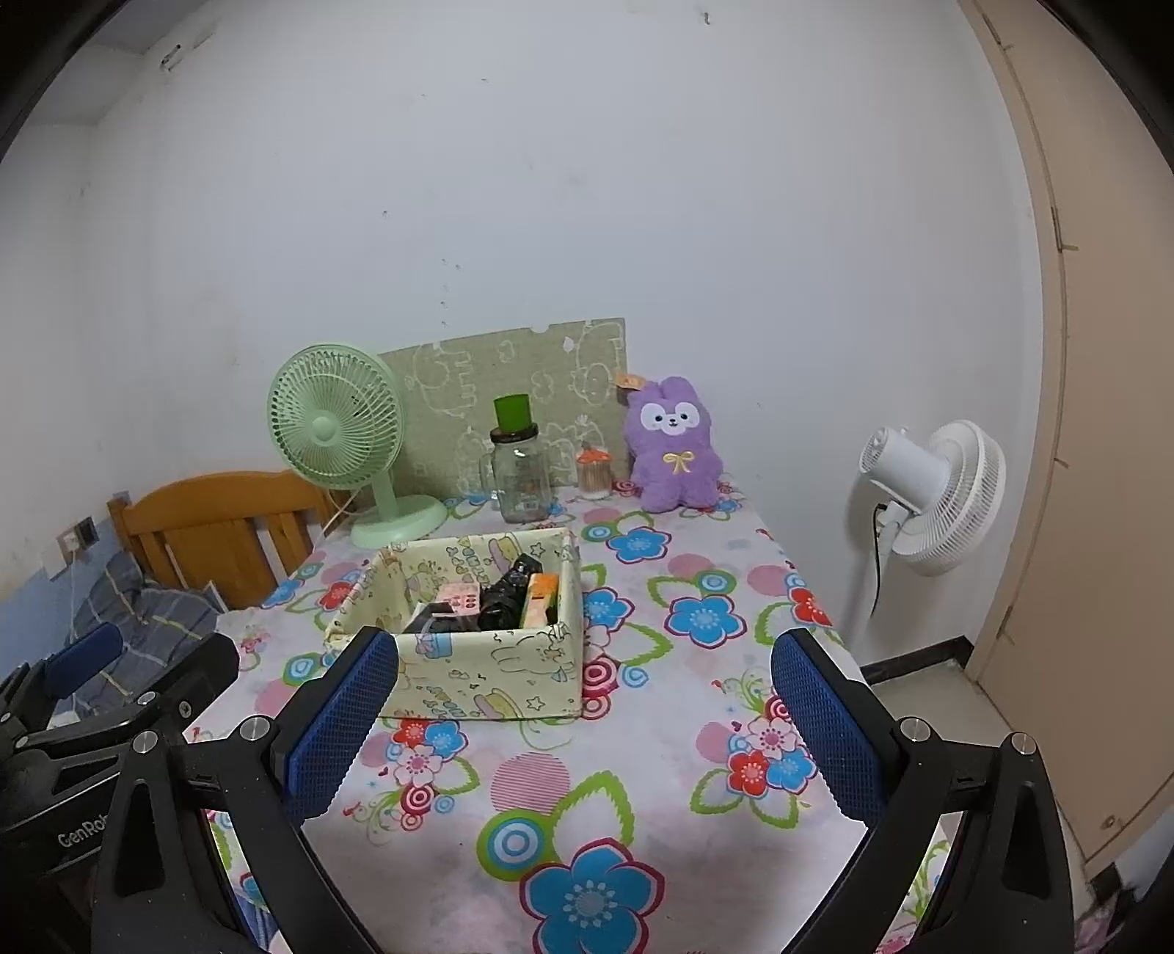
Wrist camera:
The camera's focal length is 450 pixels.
Q1. Left or right: which way does the purple plush travel to reach the white fan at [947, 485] in this shot?
A1. right

Q2. Is the purple plush narrow enough to fit between fingers that open to 0.096 metres? Return a boolean.
A2. false

Q3. Horizontally in the image, is the white fan on the left or the right of the pale yellow cartoon-print fabric box at [503, 674]?
A3. right

Q4. The pale yellow cartoon-print fabric box at [503, 674] stays put; to reach it, must the white fan move farther from the camera or closer to it?
A4. closer

Q5. Is the purple plush farther from the camera or closer to it than the pale yellow cartoon-print fabric box at [503, 674]?
A5. farther

Q6. In the image, does the white fan appear up or down from the pale yellow cartoon-print fabric box at [503, 674]?
A6. up

Q7. Down or up: in the picture, where is the pale yellow cartoon-print fabric box at [503, 674] compared with the purple plush?
A7. down

